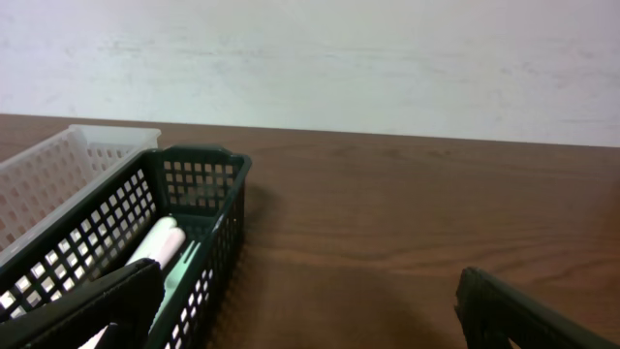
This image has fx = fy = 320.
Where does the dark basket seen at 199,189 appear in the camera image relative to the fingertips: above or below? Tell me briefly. The dark basket seen at 199,189 appears above the fingertips in the camera image.
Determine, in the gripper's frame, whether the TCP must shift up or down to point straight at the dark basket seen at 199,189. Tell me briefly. Move down.
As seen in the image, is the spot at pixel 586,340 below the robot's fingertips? Yes.
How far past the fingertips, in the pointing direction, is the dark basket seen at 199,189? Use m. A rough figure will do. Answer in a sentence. The approach-axis offset between the TCP and the dark basket seen at 199,189 is 0.26 m.
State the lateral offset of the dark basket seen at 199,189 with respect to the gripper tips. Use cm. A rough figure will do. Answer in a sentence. The left/right gap between the gripper fingers and the dark basket seen at 199,189 measures 13 cm to the left.
